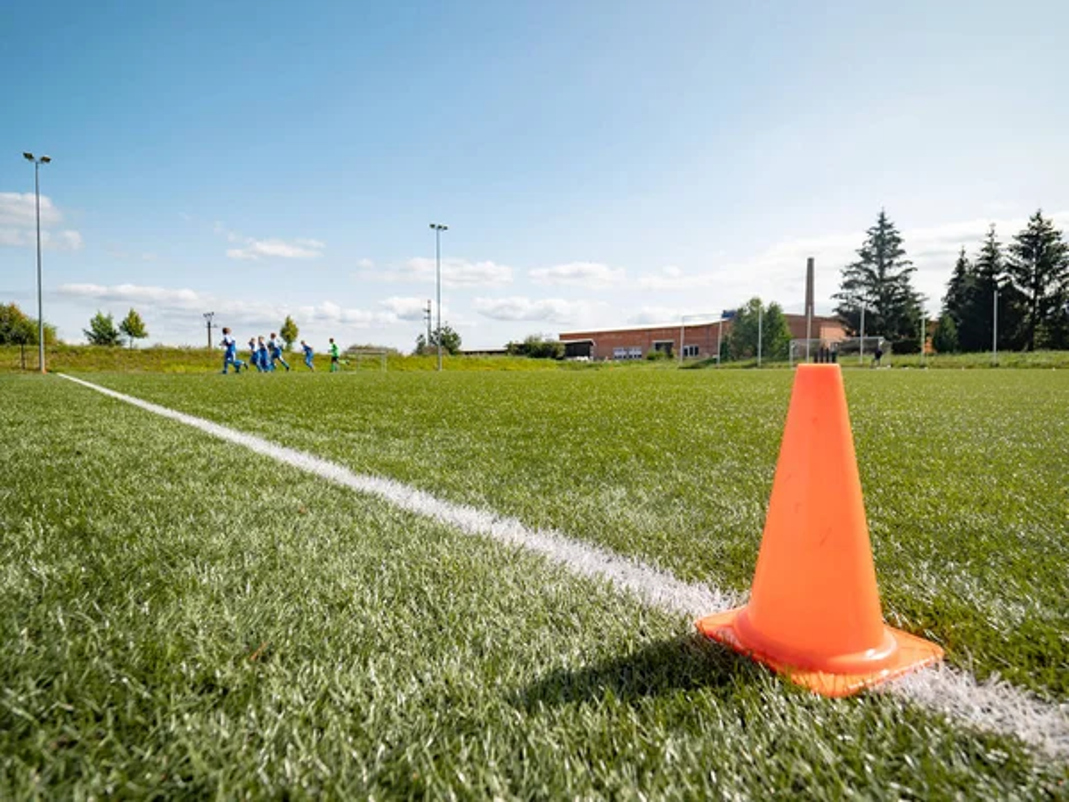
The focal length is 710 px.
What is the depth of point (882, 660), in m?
0.666
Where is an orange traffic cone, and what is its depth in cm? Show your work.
Position in the image: (818, 562)
Edge pixels: (807, 366), (825, 694)
Apparent size = sqrt((825 - 807)**2 + (694 - 366)**2) = 328 px
Actual size ~ 31.4 cm
Depth = focal length * actual size / apparent size = 710 * 31.4 / 328 = 68.0 cm
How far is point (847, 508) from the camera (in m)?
0.685
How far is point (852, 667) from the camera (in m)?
0.663
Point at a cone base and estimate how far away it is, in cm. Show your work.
Position in the image: (827, 681)
Edge pixels: (699, 631), (938, 662)
Apparent size = sqrt((938 - 699)**2 + (662 - 631)**2) = 241 px
Actual size ~ 22.7 cm
Depth = focal length * actual size / apparent size = 710 * 22.7 / 241 = 66.9 cm
